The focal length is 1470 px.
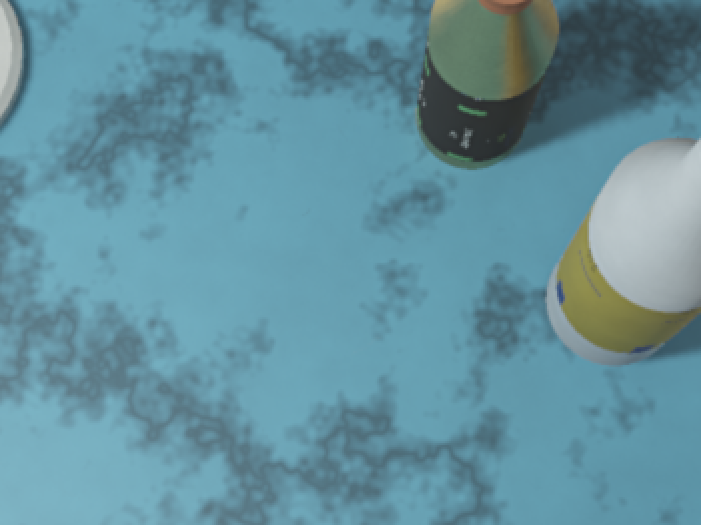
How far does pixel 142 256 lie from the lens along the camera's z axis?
860 mm

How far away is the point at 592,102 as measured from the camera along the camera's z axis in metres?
0.885

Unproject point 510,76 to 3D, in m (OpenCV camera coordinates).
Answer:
(0.080, -0.093, 0.734)

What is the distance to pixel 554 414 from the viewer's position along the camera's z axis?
840 mm

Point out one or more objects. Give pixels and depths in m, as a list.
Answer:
- bottle (486, 60): 0.726 m

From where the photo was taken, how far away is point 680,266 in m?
0.650

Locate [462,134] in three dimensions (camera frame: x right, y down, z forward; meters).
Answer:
(0.062, -0.071, 0.817)

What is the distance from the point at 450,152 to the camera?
2.801 feet

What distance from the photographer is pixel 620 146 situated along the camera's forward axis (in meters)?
0.879

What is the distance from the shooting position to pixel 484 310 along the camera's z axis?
33.62 inches

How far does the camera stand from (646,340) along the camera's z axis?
77.0 centimetres
